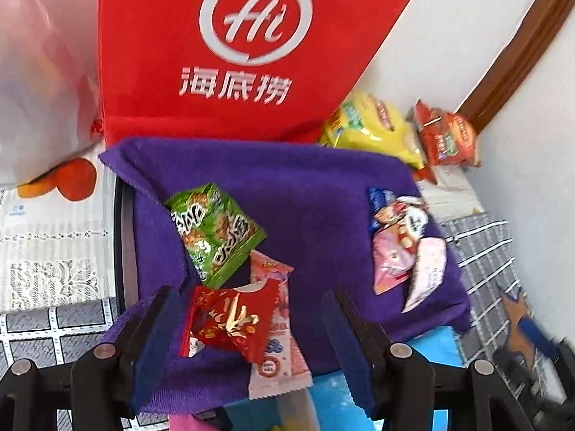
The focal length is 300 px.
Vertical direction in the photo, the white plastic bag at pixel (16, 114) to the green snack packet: down.
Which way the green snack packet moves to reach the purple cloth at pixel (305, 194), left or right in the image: right.
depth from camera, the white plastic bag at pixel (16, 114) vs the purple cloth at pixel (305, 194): closer
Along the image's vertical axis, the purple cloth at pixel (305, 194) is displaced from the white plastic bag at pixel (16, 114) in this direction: down.
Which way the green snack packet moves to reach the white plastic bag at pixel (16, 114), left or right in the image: left.
